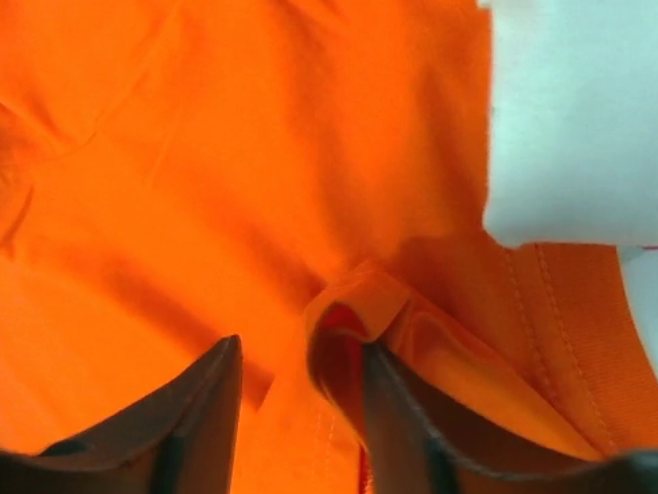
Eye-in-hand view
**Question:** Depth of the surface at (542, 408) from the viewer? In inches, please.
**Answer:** 5.7 in.

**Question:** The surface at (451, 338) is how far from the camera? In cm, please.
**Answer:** 14.5 cm.

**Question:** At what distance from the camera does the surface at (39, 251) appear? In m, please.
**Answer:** 0.237 m.

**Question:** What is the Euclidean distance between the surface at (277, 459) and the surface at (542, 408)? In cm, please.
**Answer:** 9.3 cm.

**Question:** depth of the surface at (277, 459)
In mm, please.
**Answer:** 185 mm.

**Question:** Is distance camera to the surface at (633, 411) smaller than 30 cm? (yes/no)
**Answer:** Yes.

